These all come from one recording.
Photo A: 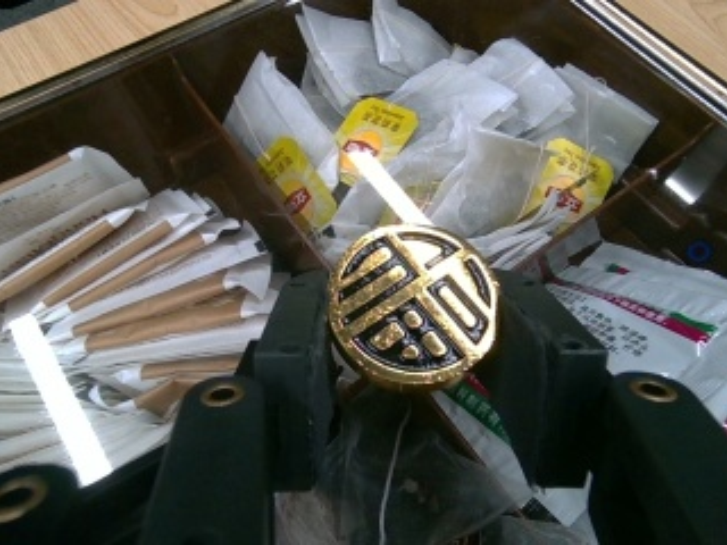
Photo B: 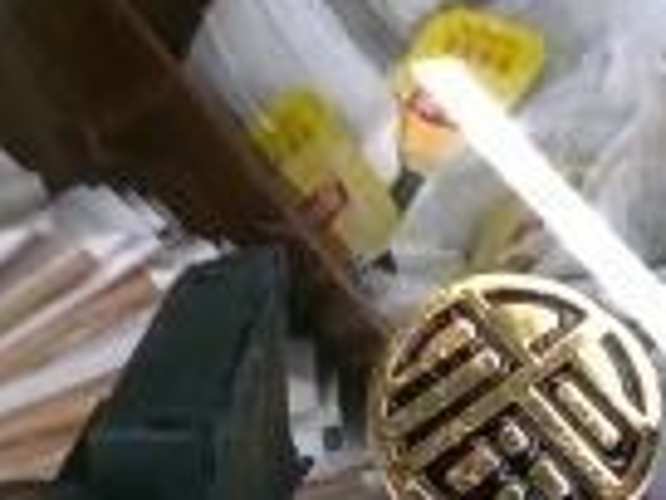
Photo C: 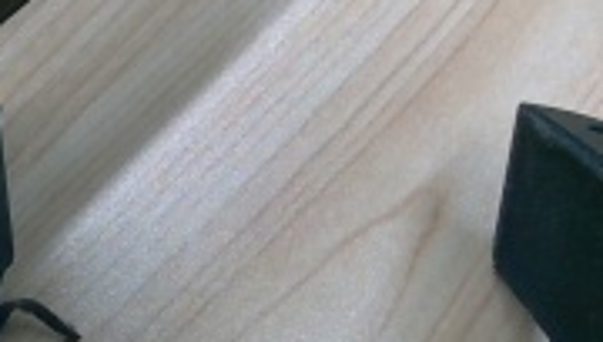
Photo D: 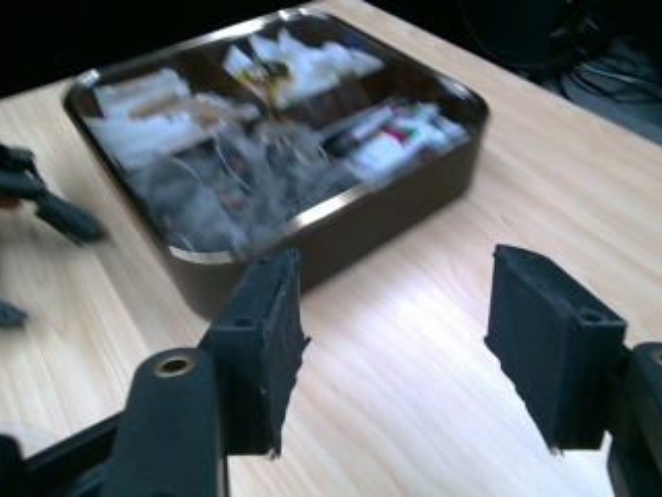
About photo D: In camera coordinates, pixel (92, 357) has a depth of 27.8 centimetres.
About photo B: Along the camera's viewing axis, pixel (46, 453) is 16.3 centimetres out.
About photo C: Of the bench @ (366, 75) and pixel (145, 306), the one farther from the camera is the bench @ (366, 75).
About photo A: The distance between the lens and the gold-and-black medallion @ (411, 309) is 8.8 centimetres.
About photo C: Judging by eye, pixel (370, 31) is 12.4 centimetres from the camera.
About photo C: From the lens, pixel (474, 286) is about 10.7 centimetres away.
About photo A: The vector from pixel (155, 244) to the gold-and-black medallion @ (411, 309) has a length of 10.3 centimetres.
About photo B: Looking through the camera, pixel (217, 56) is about 20.7 centimetres away.
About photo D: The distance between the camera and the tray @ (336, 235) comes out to 27.6 centimetres.
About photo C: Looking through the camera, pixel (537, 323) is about 10.6 centimetres away.
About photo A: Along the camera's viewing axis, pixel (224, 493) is 5.1 centimetres out.
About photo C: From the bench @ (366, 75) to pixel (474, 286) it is 3.7 centimetres.
